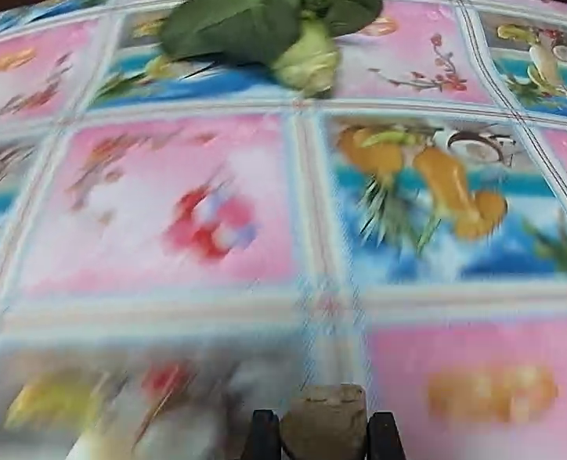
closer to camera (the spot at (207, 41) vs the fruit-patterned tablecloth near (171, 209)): the fruit-patterned tablecloth near (171, 209)
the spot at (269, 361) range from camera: 15.5 cm
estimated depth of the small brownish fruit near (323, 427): 11.2 cm
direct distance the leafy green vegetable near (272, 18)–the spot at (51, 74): 16.8 cm
